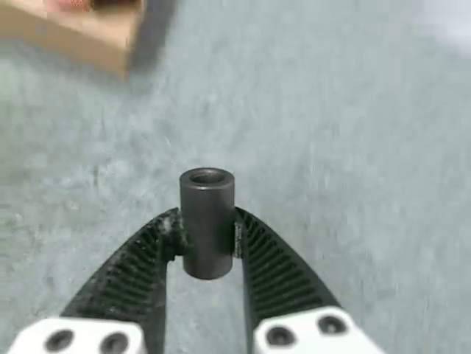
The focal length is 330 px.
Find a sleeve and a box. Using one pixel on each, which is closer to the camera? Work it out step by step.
Sleeve: pixel (206, 198), depth ≈ 10.6 cm
Box: pixel (74, 33), depth ≈ 22.6 cm
Comparison: 10.6 < 22.6
Answer: sleeve
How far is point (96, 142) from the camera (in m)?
0.242
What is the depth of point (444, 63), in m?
0.372
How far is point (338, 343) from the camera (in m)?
0.072
